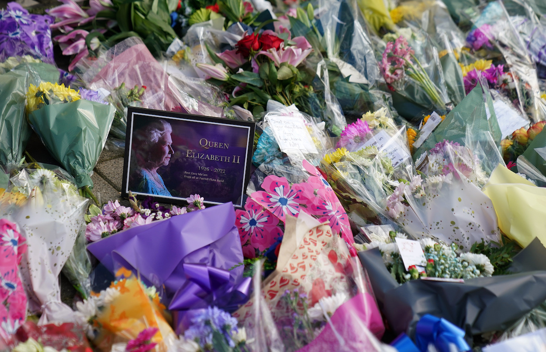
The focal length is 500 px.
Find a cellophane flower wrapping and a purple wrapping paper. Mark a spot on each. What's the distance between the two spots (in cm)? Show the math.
Cellophane flower wrapping: pixel (368, 166), depth ≈ 128.8 cm
Purple wrapping paper: pixel (174, 246), depth ≈ 105.7 cm
Offset across the image ≈ 49.0 cm
Depth offset = 128.8 − 105.7 = 23.1 cm
Total distance = √(offset across the image² + depth offset²) = √(49.0² + 23.1²) = 54.2 cm
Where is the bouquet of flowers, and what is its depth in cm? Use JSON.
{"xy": [434, 261], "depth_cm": 103.7}
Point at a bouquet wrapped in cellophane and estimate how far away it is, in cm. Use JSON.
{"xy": [70, 126], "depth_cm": 135.6}
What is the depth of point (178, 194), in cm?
132.8
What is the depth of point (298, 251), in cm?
97.2
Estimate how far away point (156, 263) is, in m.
1.045
